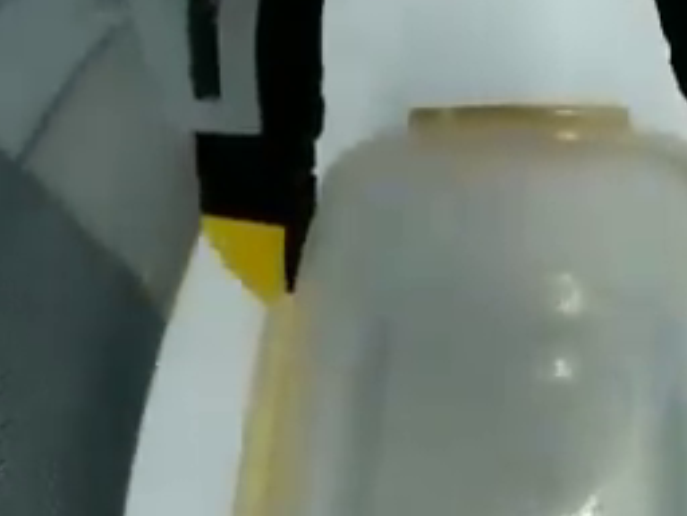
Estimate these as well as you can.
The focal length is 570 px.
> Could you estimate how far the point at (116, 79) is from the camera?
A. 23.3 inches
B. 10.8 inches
B. 10.8 inches
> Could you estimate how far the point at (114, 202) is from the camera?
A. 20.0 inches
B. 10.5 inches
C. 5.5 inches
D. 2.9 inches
B. 10.5 inches
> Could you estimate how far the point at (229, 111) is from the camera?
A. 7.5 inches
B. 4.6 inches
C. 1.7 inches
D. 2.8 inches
B. 4.6 inches
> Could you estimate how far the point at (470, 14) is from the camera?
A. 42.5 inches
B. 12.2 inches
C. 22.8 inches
B. 12.2 inches
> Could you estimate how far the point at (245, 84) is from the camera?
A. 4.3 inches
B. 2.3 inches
A. 4.3 inches
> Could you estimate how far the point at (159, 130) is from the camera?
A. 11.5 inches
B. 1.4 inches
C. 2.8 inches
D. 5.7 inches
A. 11.5 inches
